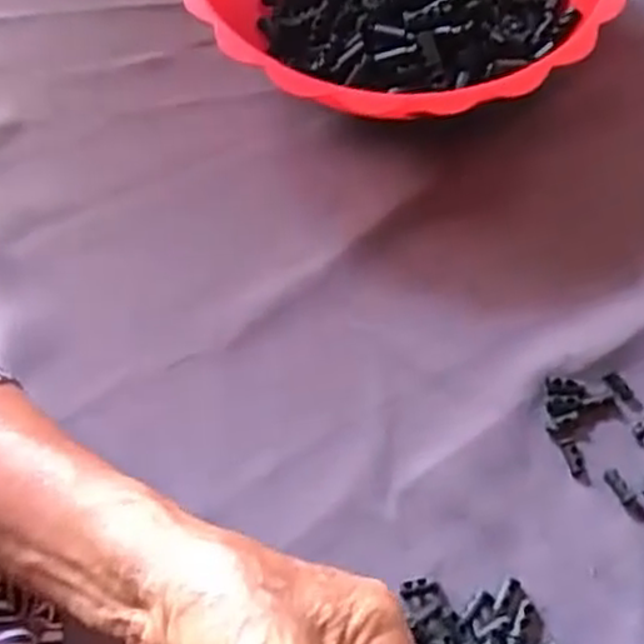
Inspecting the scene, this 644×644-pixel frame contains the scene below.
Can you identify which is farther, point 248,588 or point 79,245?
point 79,245

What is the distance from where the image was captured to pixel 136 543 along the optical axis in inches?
11.87

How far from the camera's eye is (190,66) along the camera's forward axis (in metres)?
0.520

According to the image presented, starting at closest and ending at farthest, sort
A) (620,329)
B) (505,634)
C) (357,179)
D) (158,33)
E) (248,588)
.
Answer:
1. (248,588)
2. (505,634)
3. (620,329)
4. (357,179)
5. (158,33)

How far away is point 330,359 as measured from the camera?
0.432 metres

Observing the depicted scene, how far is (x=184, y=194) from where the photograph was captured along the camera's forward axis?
488 millimetres

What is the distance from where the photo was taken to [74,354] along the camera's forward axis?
17.44 inches

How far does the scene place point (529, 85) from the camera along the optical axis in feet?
1.362

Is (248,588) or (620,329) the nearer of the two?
(248,588)

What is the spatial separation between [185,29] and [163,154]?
0.091m

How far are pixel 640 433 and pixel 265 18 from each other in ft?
1.007

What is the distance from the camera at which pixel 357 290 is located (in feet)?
1.463

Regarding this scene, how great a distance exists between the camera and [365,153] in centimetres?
48.2

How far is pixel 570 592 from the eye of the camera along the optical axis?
1.269 ft

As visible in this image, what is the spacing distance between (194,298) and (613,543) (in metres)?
0.233

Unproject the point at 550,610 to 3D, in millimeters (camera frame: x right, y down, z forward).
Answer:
(98, 121, 384)

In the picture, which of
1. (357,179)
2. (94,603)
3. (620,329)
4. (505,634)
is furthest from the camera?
(357,179)

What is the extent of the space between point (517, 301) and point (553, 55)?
124mm

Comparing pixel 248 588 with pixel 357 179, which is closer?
pixel 248 588

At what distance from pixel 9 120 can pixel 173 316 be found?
0.548 ft

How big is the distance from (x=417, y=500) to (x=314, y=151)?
200mm

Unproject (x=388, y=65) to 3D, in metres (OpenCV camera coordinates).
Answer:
(0.035, -0.134, 0.442)

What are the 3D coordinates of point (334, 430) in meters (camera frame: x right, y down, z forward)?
(0.007, 0.050, 0.423)
